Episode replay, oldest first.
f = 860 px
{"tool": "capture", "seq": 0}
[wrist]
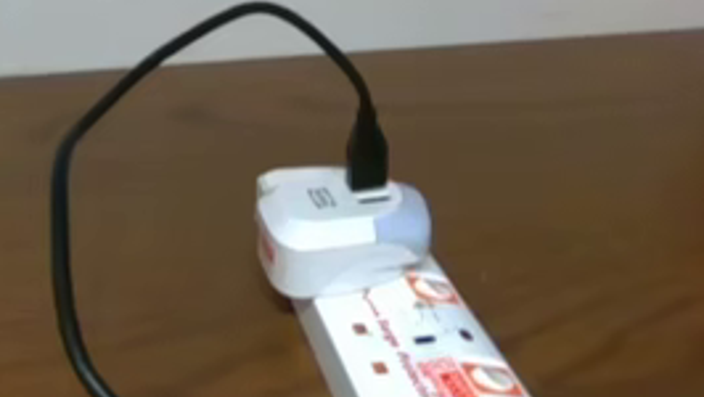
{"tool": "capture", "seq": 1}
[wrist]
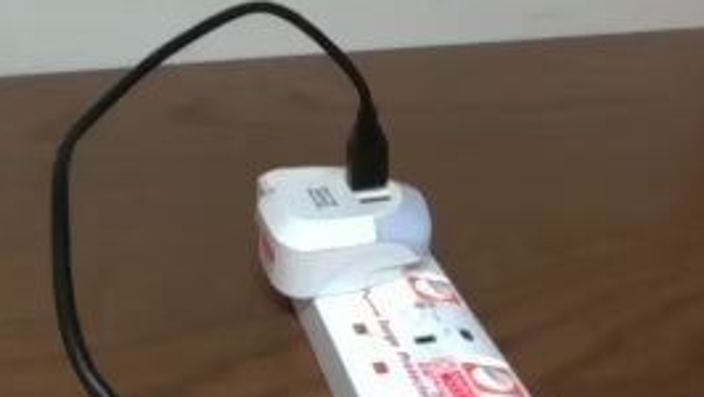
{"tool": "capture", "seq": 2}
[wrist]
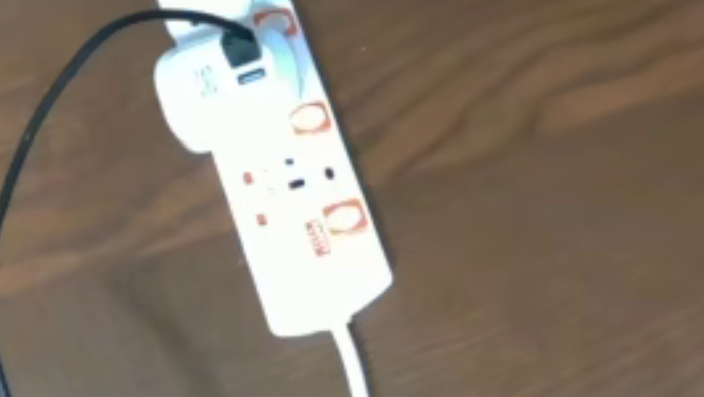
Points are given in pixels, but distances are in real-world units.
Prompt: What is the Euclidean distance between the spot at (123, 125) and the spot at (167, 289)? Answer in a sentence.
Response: distance from the spot at (123, 125) to the spot at (167, 289) is roughly 94 mm

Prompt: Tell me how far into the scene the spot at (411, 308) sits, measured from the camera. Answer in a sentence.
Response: Seen from the camera, the spot at (411, 308) lies at a depth of 452 mm.

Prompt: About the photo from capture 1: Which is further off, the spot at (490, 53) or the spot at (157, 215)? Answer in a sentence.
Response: From the camera's viewpoint, the farther of the spot at (490, 53) and the spot at (157, 215) is the spot at (490, 53).

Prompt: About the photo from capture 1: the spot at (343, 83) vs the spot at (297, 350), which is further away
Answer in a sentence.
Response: Between the spot at (343, 83) and the spot at (297, 350), the more distant from the lens is the spot at (343, 83).

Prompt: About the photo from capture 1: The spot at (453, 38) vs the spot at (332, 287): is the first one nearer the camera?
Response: Nope.

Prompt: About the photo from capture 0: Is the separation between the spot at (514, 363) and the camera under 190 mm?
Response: Nope.

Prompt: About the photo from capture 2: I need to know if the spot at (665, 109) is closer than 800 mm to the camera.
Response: Yep.

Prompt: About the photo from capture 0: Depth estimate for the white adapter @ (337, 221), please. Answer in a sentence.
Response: Measured from the camera, the white adapter @ (337, 221) is 351 mm away.

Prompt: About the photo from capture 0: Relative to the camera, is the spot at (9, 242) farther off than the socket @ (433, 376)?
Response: Yep.

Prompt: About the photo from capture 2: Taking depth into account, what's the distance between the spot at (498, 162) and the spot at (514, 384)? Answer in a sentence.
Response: The spot at (514, 384) lies at a distance from the spot at (498, 162) of about 113 mm.

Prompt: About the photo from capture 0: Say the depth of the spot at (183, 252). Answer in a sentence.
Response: The distance between the lens and the spot at (183, 252) is 412 mm.

